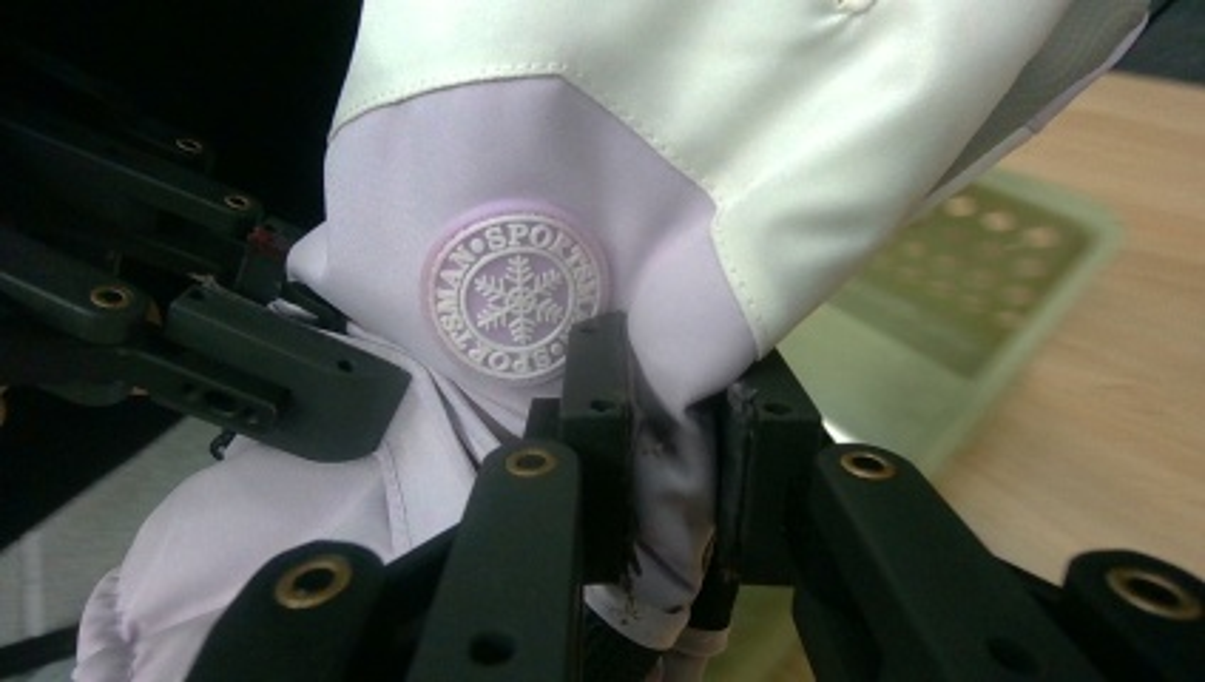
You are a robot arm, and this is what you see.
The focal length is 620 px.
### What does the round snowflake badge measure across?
roughly 2.2 centimeters

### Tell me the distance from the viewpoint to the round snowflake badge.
9.3 centimeters.

